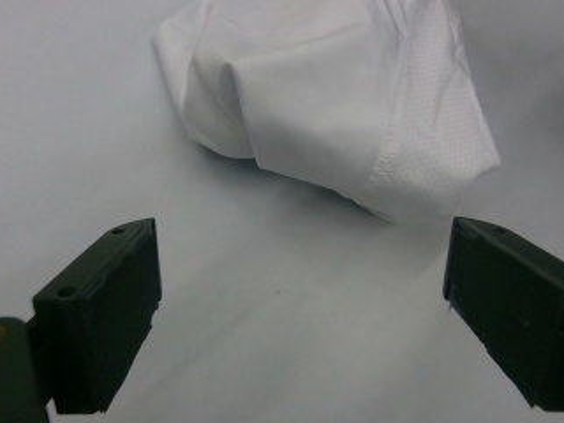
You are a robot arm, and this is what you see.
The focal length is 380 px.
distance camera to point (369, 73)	152 millimeters
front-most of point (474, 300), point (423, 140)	point (474, 300)
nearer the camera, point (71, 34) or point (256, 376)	point (256, 376)
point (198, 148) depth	199 millimeters
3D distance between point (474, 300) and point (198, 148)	151 millimeters
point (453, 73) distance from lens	161 millimeters
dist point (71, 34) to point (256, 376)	214 millimeters
